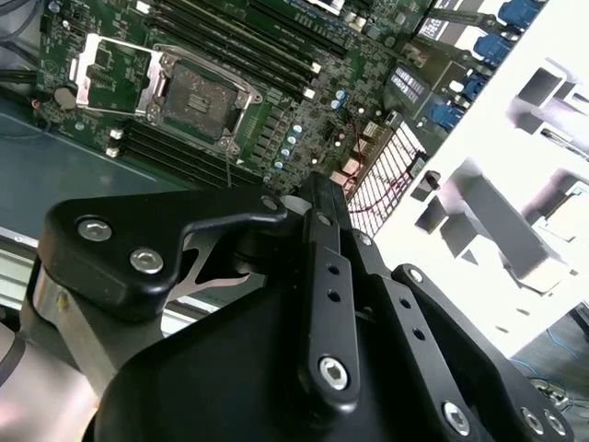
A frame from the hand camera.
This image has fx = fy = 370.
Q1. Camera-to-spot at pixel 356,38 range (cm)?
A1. 30

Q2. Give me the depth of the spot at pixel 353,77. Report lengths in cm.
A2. 32

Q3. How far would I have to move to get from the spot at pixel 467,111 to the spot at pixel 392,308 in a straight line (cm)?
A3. 14

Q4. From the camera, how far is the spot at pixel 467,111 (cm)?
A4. 19

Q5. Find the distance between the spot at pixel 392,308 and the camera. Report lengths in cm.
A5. 9

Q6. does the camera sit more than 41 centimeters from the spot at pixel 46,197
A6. Nope

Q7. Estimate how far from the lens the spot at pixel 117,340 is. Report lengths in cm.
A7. 7

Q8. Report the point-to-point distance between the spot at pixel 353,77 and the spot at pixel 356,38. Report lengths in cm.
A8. 3

